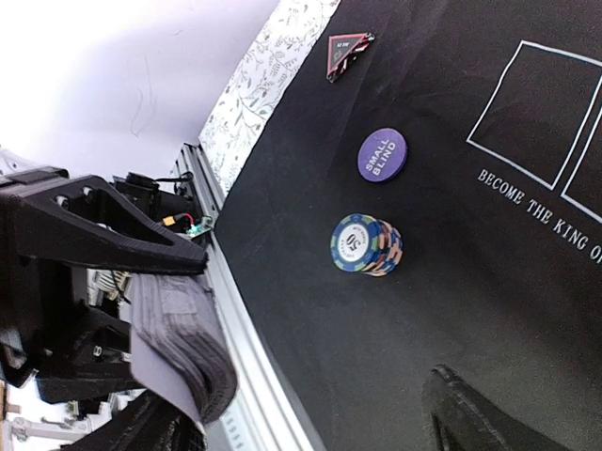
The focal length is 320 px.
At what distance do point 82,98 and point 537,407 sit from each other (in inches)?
29.98

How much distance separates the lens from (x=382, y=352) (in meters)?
0.21

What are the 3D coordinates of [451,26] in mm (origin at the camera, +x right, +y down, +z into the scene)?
(128, -169, 219)

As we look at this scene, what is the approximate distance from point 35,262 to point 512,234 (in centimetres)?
24.5

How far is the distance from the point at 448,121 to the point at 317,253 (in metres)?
0.16

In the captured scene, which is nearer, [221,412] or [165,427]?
[165,427]

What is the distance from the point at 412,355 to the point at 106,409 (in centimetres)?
101.6

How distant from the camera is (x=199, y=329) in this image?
8.8cm

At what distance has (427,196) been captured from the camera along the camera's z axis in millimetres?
215

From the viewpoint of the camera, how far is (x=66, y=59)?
43.5 cm

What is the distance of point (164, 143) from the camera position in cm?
63.9

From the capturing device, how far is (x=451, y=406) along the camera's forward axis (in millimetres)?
75

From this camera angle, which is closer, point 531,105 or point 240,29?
point 531,105

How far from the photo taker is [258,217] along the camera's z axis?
0.37 meters

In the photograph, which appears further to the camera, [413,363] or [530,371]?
[413,363]

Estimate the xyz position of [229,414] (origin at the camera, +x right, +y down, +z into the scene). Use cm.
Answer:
(-8.8, 22.7, 32.9)

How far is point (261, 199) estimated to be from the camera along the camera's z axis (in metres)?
0.37
